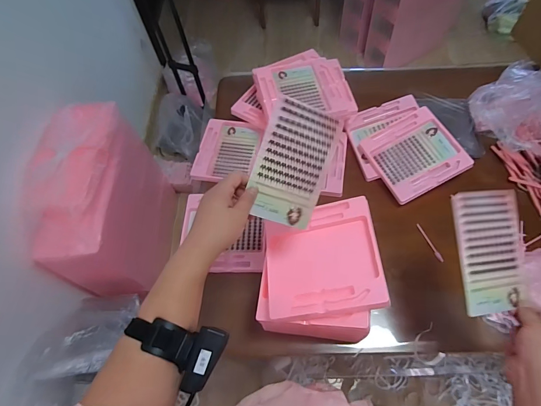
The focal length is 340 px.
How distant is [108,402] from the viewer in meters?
0.343

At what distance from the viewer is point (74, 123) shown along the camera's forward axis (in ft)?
3.793

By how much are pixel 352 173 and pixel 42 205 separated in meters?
0.921

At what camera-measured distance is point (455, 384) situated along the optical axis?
1.271 meters

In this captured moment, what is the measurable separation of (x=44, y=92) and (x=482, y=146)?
1565mm

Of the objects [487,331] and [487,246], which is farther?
[487,331]

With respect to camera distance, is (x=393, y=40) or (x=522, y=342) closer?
(x=522, y=342)

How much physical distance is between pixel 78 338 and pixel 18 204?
440 millimetres

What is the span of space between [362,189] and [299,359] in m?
0.852

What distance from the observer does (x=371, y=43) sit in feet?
7.055

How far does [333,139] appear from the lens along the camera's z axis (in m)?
0.489

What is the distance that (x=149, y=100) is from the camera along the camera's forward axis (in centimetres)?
213.4

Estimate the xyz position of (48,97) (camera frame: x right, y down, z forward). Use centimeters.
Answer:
(-89.1, -42.6, 139.9)

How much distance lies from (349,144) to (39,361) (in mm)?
1072

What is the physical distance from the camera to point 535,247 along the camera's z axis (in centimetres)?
70.8

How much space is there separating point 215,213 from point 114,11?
1.814 m

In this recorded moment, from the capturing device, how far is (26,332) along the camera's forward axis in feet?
3.388

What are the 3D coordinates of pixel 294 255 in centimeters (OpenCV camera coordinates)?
(4.5, 9.3, 59.5)

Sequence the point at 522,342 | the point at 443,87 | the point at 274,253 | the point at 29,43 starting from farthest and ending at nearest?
the point at 29,43 → the point at 443,87 → the point at 274,253 → the point at 522,342

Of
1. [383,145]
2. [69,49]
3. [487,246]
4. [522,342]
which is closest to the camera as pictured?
[522,342]

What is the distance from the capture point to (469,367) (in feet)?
4.217

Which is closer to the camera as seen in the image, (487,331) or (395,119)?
(487,331)

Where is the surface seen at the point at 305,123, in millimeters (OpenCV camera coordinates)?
(51, -113, 474)
